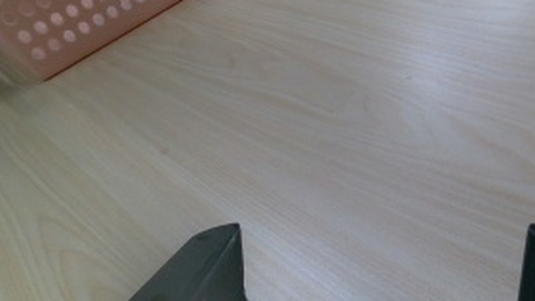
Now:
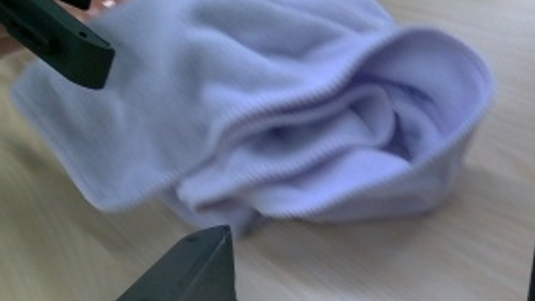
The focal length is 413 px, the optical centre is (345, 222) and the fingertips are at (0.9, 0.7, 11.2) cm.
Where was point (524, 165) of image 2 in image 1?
[471, 128]
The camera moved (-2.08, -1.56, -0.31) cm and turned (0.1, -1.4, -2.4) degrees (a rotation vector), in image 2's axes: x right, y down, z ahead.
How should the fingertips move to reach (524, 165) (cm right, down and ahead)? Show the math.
Match in image 1: (471, 128)
Lens distortion: small
Without the rotation = (471, 128) rotated by (-0.1, 1.4, 2.4) degrees = (486, 134)
Disparity in x = 486 - 524 = -38 px
Pixels from centre = 486 - 345 = 141 px
Depth = (focal length * move right - pixels from centre * move ahead) / disparity = (413 * (-2.08) - 141 * (-0.31)) / (-38) = (-859.04 - (-43.71)) / (-38) = -815.33 / (-38) = 21.5 cm
Right of the camera = (x - centre x) * depth / focal length = (524 - 345) * 21.5 / 413 = 9.3 cm
Down from the camera = (y - centre y) * depth / focal length = (165 - 222) * 21.5 / 413 = -3.0 cm
Offset = (right, down, depth) - fingertips = (9.3, -3.0, 21.5) - (0.9, 0.7, 11.2) = (8.4, -3.7, 10.3) cm
Would closing now pinch that exact spot? no
